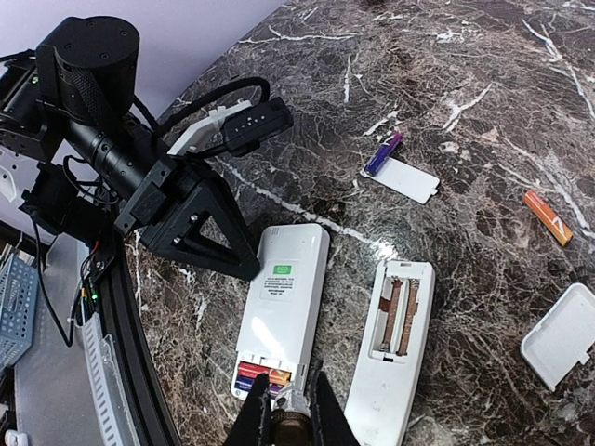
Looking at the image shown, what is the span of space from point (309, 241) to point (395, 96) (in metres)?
0.17

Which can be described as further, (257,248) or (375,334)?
(257,248)

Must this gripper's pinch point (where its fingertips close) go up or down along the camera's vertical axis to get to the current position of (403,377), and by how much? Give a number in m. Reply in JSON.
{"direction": "down", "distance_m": 0.032}

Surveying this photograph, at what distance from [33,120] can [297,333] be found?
257mm

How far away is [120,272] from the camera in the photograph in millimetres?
381

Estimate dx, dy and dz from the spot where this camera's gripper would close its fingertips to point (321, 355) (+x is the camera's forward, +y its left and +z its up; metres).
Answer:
(0.110, -0.022, -0.038)

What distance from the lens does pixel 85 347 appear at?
350 millimetres

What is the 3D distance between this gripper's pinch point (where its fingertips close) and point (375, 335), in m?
0.10

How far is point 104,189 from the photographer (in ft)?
1.66

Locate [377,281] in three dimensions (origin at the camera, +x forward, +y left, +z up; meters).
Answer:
(0.186, -0.054, -0.035)

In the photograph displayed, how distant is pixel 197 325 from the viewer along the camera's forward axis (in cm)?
27.1

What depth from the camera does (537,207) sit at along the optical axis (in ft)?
0.53

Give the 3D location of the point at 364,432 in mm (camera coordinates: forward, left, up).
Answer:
(147, -42, -115)

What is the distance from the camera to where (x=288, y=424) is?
0.07 m

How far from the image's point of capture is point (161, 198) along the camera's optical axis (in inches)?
7.69

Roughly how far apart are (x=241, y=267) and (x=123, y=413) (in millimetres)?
221

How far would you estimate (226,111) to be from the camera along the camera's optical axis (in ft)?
0.71

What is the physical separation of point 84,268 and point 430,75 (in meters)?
0.53

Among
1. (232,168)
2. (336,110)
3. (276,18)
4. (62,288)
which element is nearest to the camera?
(336,110)

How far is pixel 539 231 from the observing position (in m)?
0.16

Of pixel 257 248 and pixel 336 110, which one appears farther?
pixel 336 110

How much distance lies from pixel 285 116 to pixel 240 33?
18.01 inches

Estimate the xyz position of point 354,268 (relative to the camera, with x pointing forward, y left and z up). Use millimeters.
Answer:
(221, -47, -32)

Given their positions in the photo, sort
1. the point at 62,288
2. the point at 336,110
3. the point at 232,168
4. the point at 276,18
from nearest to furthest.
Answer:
the point at 336,110, the point at 232,168, the point at 62,288, the point at 276,18

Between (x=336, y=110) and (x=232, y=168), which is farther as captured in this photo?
(x=232, y=168)

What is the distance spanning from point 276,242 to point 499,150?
0.19 m

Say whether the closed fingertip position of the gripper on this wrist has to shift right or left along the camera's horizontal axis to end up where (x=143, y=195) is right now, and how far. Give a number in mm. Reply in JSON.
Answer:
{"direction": "left", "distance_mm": 95}
